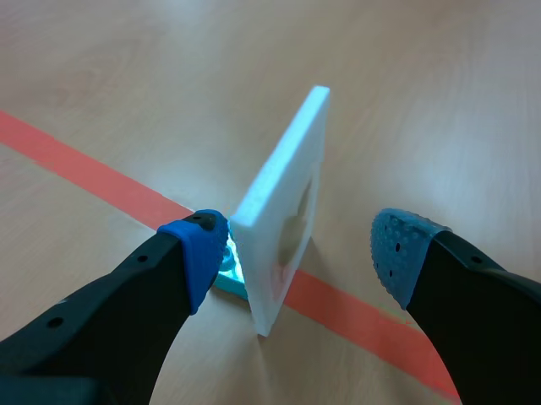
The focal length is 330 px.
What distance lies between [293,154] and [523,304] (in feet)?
0.217

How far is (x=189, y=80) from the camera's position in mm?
256

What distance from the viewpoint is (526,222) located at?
193 millimetres

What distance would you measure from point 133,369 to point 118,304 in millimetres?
20

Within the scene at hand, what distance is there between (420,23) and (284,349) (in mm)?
333

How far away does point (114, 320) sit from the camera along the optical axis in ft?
0.248

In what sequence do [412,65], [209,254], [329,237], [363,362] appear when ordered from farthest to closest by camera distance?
[412,65], [329,237], [363,362], [209,254]

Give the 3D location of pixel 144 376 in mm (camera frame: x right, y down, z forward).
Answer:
(-35, 45, 89)

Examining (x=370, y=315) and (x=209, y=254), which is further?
(x=370, y=315)

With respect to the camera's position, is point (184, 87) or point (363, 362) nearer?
point (363, 362)

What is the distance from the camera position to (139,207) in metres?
0.188

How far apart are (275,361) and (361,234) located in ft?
0.266

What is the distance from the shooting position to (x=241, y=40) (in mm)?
292

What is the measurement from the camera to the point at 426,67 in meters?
0.280

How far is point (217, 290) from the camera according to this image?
0.532ft

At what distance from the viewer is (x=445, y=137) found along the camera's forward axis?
0.232 metres

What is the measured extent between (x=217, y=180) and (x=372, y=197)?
0.093 metres

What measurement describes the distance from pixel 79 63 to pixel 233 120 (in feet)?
0.463

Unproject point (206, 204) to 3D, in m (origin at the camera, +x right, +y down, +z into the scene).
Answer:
(-0.038, -0.003, 0.191)

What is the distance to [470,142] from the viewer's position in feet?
0.756

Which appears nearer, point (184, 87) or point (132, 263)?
point (132, 263)

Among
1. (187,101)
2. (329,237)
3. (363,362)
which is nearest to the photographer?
(363,362)

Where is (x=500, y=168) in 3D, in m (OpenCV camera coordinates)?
(0.150, -0.027, 0.217)
